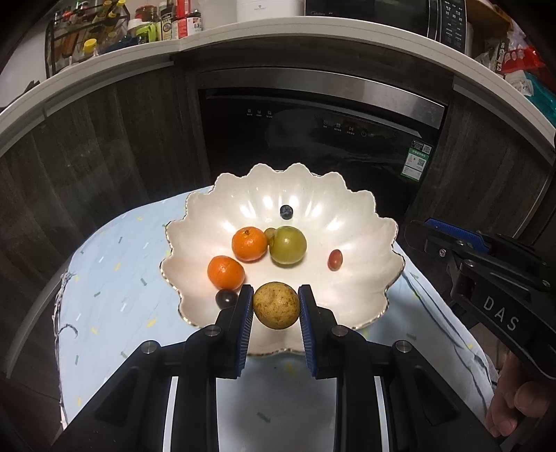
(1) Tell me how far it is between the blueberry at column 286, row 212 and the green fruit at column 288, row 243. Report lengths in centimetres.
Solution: ~8.8 cm
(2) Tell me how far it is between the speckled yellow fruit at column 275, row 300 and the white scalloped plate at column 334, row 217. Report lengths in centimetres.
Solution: ~23.4 cm
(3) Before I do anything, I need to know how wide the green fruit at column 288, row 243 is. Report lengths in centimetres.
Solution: ~4.5 cm
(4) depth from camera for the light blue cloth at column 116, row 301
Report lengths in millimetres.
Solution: ~233 mm
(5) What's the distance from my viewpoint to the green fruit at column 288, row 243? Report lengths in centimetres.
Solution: ~25.0 cm
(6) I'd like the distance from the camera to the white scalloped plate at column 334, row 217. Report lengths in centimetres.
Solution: ~31.2 cm
